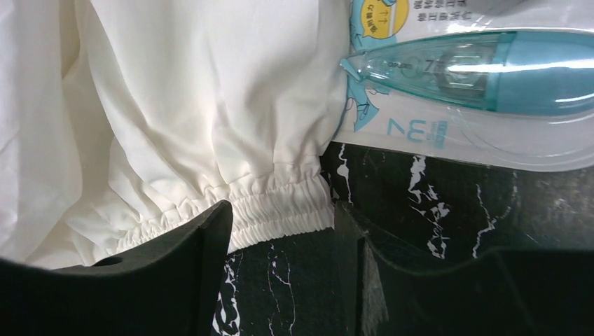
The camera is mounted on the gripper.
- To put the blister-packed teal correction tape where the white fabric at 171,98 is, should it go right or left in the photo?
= left
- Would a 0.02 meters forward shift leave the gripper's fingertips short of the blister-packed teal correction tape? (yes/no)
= No.
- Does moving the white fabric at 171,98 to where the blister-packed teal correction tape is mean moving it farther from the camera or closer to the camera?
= closer
